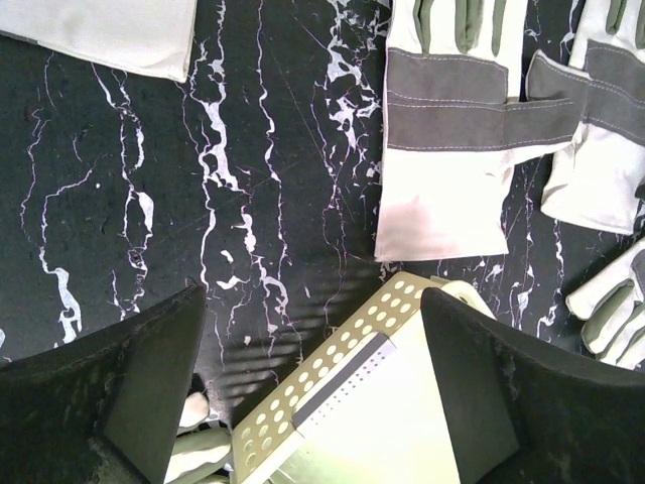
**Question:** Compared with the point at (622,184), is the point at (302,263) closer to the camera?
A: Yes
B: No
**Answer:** A

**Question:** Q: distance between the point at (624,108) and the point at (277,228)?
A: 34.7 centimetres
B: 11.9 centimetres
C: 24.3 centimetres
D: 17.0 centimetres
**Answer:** A

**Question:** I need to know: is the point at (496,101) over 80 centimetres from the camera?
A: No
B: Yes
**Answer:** A

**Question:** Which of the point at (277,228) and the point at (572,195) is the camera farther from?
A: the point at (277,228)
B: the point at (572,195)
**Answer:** B

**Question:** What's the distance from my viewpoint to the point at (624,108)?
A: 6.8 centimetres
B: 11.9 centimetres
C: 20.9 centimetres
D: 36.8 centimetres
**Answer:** D

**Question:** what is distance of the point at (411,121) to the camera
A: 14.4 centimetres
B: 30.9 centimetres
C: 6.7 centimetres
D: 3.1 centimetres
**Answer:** B

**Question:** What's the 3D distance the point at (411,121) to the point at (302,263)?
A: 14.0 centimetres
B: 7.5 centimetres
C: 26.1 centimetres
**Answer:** A

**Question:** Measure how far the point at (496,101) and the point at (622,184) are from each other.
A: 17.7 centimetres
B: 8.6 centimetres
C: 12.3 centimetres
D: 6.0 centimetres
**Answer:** A

